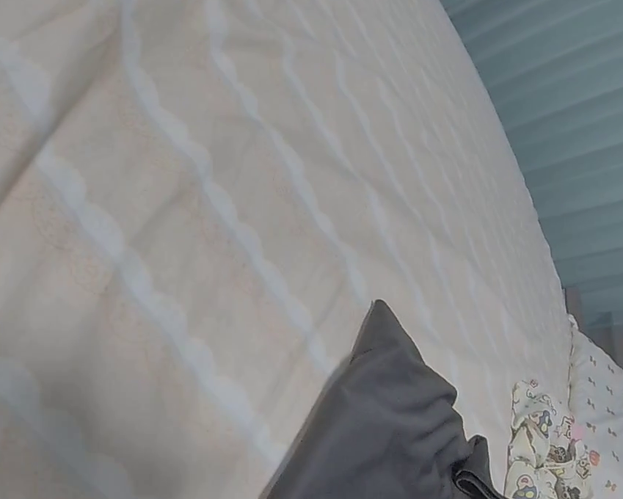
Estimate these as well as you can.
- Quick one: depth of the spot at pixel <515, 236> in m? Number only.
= 0.845
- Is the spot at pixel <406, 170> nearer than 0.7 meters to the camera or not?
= Yep
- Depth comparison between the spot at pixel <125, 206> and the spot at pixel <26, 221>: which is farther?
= spot at pixel <125, 206>
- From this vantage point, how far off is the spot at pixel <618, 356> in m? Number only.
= 1.383
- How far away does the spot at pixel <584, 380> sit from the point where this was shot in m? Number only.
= 1.112
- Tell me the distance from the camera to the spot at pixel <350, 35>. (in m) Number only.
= 0.449
